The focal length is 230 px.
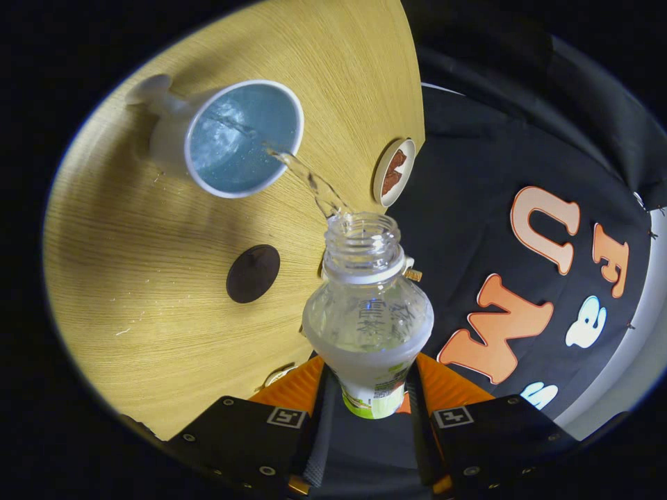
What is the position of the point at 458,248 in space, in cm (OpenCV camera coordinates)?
(38.6, -0.7, 63.1)

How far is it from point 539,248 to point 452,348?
0.488 meters

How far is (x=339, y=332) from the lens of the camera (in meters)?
0.086

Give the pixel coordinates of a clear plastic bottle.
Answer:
(367,312)

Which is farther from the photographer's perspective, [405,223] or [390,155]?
[405,223]

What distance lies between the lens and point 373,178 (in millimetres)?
514

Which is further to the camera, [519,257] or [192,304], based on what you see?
[519,257]

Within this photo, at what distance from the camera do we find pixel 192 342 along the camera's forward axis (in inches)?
10.19

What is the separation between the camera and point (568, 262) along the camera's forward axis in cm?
47.1

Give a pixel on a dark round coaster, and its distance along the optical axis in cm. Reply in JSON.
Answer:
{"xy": [253, 273], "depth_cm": 33.0}

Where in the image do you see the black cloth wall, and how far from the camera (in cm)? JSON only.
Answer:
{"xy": [513, 174], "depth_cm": 61.4}

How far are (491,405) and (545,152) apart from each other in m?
1.150

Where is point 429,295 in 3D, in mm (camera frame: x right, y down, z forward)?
(287, 158, 630)

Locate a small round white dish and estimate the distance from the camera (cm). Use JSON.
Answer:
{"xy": [395, 172], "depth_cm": 55.7}

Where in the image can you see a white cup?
(242, 137)

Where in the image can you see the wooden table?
(130, 278)

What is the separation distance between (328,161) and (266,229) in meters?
0.157

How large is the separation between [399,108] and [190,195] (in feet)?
1.588

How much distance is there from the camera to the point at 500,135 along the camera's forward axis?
0.661 meters

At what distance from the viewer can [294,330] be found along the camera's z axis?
579 millimetres

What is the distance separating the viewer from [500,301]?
1.789ft

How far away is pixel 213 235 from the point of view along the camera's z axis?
235 millimetres

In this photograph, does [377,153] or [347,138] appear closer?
[347,138]
